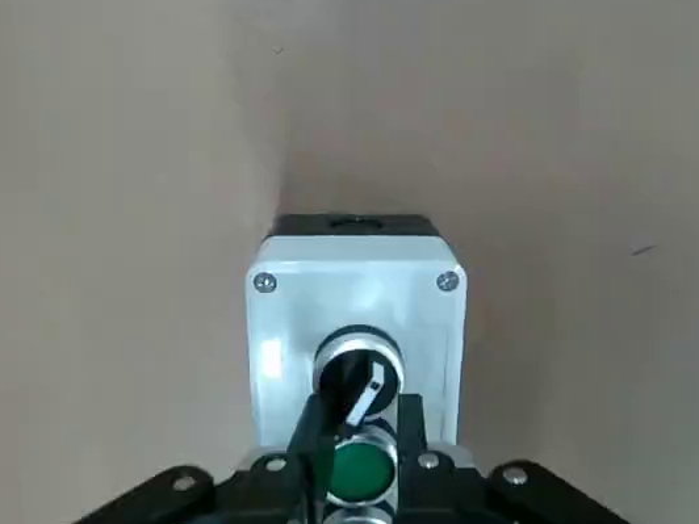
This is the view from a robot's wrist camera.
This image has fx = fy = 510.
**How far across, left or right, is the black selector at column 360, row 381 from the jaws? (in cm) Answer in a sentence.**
I'd say 0.3 centimeters left.

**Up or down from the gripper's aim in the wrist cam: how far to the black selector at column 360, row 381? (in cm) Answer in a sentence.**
Offset is 1.2 centimeters up.

